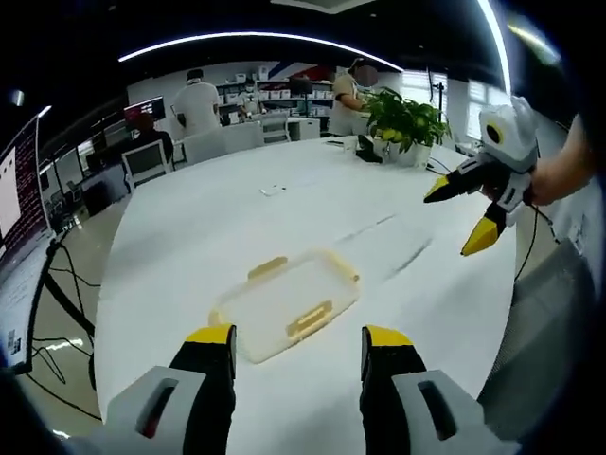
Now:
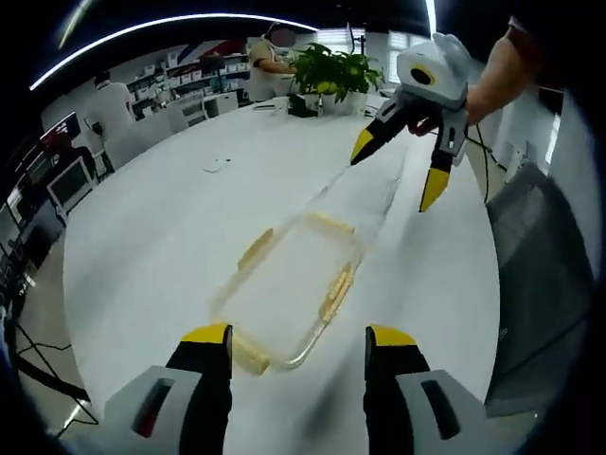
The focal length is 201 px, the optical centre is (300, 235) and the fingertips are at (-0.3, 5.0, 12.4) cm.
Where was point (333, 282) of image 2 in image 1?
[308, 312]
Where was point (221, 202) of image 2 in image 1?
[262, 223]
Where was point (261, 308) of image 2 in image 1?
[253, 313]
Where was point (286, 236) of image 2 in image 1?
[300, 266]
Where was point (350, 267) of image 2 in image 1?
[331, 306]
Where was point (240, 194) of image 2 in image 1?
[281, 221]
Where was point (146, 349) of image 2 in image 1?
[159, 314]
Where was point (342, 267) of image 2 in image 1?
[320, 302]
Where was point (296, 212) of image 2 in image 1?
[316, 248]
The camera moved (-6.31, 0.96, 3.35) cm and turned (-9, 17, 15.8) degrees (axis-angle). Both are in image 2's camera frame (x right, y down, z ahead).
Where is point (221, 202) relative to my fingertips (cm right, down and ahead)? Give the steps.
In image 1: (262, 223)
Lens distortion: too large to triangulate
Depth by eye ≈ 31.5 cm
Right of the camera ≈ -13.2 cm
Down from the camera ≈ -5.5 cm
From the fingertips = (right, down, depth) − fingertips = (-13.2, -5.5, 31.5) − (-0.3, 5.0, 12.4) = (-12.9, -10.5, 19.1) cm
Between the fingers? no
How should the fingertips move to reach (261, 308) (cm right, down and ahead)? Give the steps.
In image 1: (253, 313)
Lens distortion: small
Corrected for the turn = (253, 313) rotated by (9, -17, -15.8) degrees = (210, 303)
Disparity in x = 210 − 261 = -51 px
Pixels from centre = 210 − 300 = -90 px
Depth = (focal length × move right − pixels from centre × move ahead) / disparity = (201 × (-6.31) − (-90) × 3.35) / (-51) = (-1268.31 − (-301.5)) / (-51) = -966.81 / (-51) = 19.0 cm
Right of the camera ≈ -3.8 cm
Down from the camera ≈ 7.4 cm
From the fingertips = (right, down, depth) − fingertips = (-3.8, 7.4, 19.0) − (-0.3, 5.0, 12.4) = (-3.5, 2.4, 6.6) cm
Between the fingers? no
